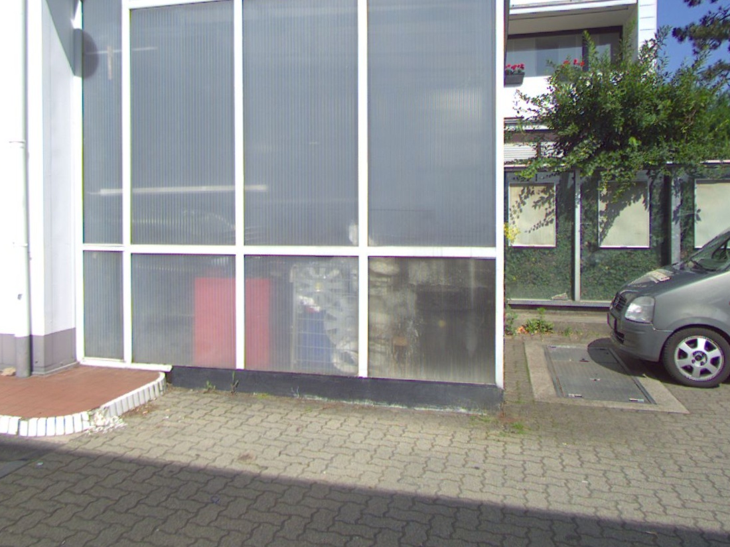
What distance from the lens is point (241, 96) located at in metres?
5.29

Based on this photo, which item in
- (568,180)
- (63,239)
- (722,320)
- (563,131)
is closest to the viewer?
(63,239)

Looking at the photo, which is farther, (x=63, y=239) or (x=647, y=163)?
(x=647, y=163)

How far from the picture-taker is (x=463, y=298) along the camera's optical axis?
5194 millimetres

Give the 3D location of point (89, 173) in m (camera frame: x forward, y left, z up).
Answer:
(5.65, 2.47, 0.86)

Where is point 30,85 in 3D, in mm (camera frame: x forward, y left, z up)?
(5164, 2791, 1508)

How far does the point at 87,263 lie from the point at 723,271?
225 inches

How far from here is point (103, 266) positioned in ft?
18.5

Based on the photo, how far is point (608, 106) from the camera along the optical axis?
829 cm

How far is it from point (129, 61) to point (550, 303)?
20.7 feet

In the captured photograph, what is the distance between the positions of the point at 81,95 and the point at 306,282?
102 inches

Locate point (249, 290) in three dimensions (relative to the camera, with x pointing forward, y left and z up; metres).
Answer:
(5.53, 0.98, -0.14)

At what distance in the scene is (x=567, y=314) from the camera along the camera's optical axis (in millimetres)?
9276

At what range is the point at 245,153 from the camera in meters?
5.34

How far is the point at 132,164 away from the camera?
5.52 metres

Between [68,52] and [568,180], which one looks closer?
[68,52]

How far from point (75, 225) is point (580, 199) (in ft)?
21.8

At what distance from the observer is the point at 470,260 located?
5.08 metres

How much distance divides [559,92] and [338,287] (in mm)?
4918

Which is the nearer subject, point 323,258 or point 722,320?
point 323,258

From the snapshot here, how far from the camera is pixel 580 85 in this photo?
28.8 ft

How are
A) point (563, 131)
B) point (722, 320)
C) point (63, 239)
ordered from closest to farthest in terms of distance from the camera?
point (63, 239) → point (722, 320) → point (563, 131)

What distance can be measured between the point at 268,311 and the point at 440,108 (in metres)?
2.12
